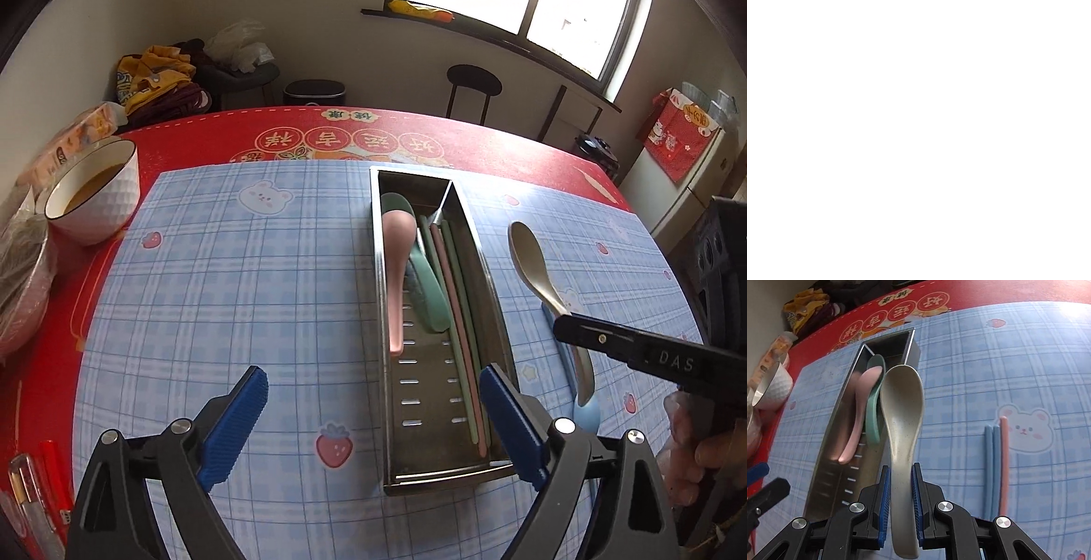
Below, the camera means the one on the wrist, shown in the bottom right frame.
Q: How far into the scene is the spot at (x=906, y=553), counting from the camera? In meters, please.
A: 0.097m
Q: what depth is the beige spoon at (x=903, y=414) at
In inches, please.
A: 5.3in
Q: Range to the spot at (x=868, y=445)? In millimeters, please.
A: 228mm
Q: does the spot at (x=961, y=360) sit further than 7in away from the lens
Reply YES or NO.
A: YES
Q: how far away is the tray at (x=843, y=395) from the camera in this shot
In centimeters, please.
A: 23.5cm
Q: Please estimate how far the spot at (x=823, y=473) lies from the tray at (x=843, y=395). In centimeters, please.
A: 10.5cm
